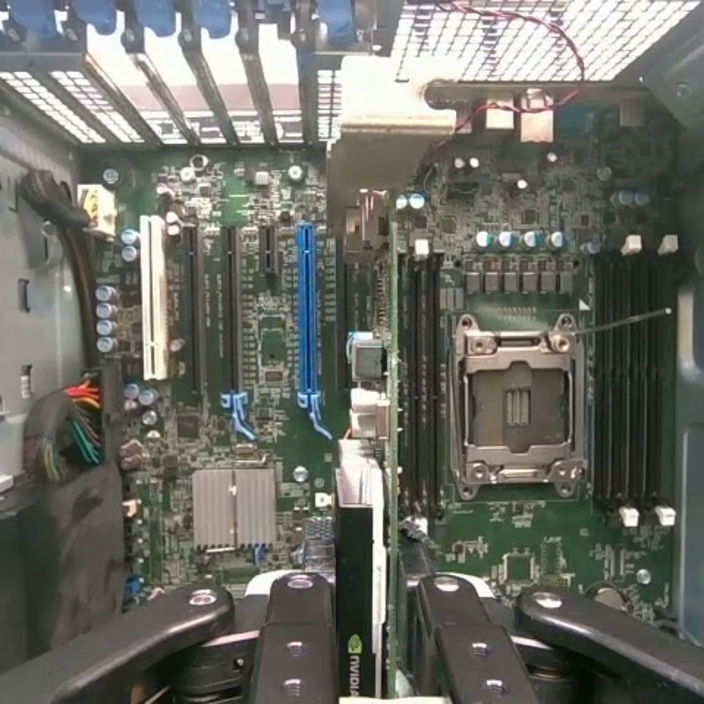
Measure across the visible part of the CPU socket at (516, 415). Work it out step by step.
Real span ~ 8.4 cm
Opposite edges: (516, 332), (516, 483)
Span in pixels = 483 - 332 = 151 px
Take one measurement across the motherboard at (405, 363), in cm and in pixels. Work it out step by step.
Real span ~ 30.7 cm
Opposite edges: (119, 363), (673, 363)
Span in pixels = 673 - 119 = 554 px
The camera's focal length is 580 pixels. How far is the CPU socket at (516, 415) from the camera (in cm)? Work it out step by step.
Depth = focal length * real span / span in pixels = 580 * 8.4 / 151 = 32.3 cm
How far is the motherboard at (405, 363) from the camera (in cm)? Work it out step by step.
Depth = focal length * real span / span in pixels = 580 * 30.7 / 554 = 32.1 cm
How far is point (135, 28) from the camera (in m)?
0.20
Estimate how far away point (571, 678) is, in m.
0.09
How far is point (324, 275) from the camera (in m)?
0.31
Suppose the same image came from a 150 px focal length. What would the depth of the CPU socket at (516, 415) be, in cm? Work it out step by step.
Depth = focal length * real span / span in pixels = 150 * 8.4 / 151 = 8.3 cm
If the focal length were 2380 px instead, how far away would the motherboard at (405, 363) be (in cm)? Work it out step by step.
Depth = focal length * real span / span in pixels = 2380 * 30.7 / 554 = 131.9 cm
